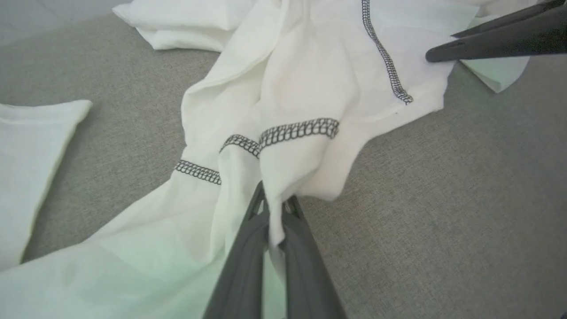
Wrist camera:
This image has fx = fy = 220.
<question>Tell me the distance from the camera to the point at column 138, row 152. (Unit: millimeters) Number only.</question>
<answer>152</answer>
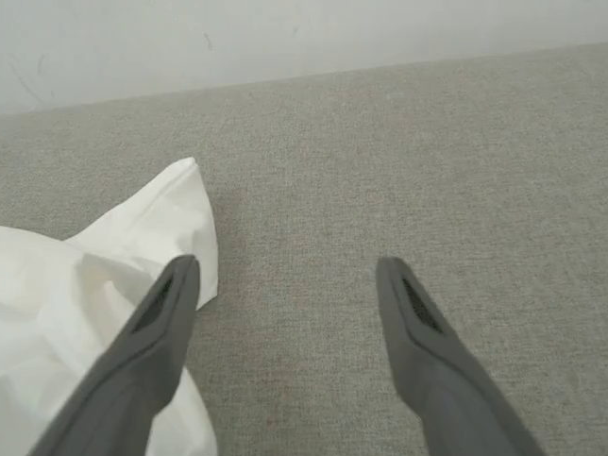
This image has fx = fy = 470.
<question>Tell me the distance from the camera to the point at column 375, row 119. (Unit: millimeters) Number only.</question>
<answer>353</answer>
